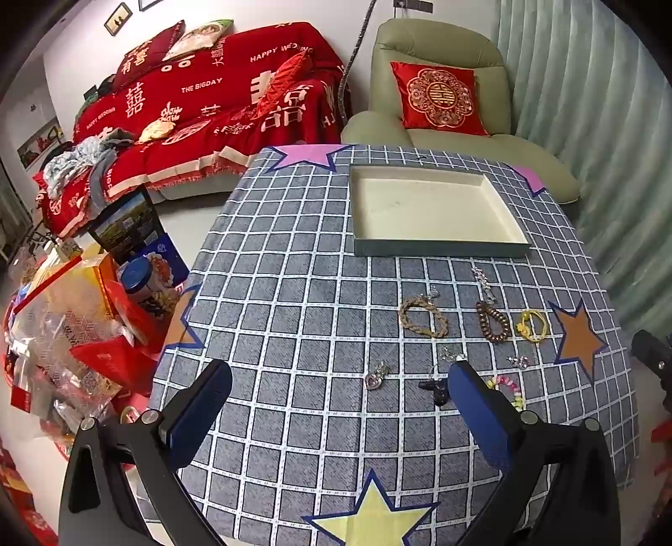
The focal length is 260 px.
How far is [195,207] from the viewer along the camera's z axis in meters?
1.25

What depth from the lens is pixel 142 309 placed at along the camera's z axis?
16.10 inches

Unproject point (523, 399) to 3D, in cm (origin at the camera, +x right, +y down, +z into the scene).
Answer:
(22.0, 13.4, 23.1)

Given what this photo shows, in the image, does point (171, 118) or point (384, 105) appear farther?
point (171, 118)

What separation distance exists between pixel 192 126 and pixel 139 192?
3.200 ft

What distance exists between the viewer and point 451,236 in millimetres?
376

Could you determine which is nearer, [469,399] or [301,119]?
[469,399]

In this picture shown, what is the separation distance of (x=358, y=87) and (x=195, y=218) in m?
1.25

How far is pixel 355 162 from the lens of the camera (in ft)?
1.70

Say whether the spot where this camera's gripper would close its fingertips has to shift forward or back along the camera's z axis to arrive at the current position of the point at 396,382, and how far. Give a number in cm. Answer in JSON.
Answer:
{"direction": "forward", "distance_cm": 12.9}

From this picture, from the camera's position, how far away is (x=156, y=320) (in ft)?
1.55

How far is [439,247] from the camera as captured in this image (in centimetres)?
34.0

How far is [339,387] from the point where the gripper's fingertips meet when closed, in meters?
0.15

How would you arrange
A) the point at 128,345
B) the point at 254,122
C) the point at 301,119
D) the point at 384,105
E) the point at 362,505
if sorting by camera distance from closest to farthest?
the point at 362,505 < the point at 128,345 < the point at 301,119 < the point at 254,122 < the point at 384,105

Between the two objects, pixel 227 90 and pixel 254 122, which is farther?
pixel 227 90

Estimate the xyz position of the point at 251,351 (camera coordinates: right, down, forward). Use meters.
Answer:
(-0.102, 0.074, 0.284)

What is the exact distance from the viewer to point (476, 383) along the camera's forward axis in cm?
8.4

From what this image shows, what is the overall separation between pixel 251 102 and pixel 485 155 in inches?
50.05

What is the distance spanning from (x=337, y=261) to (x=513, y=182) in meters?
0.50

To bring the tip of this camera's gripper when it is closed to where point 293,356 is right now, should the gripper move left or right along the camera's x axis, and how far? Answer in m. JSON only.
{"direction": "left", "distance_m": 0.050}

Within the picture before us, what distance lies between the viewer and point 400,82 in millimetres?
871

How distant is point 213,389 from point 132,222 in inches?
24.46

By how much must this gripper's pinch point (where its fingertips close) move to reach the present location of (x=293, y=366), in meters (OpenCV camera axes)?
(-0.050, 0.052, 0.143)

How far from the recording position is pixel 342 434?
9.05 inches

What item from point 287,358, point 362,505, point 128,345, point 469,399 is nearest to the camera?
point 469,399

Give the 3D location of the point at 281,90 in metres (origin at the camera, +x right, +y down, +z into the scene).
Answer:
(-0.252, -0.861, 0.872)

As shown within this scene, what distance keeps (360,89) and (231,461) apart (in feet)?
5.89
